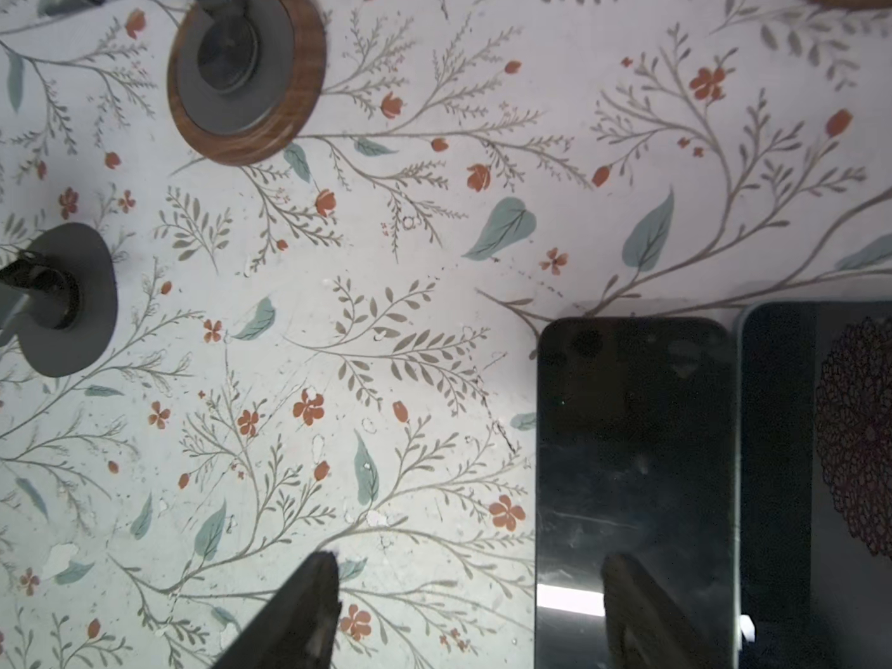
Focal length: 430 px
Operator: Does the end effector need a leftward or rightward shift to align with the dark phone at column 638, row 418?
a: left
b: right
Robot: b: right
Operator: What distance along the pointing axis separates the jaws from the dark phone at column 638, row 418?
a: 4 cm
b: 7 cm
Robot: b: 7 cm
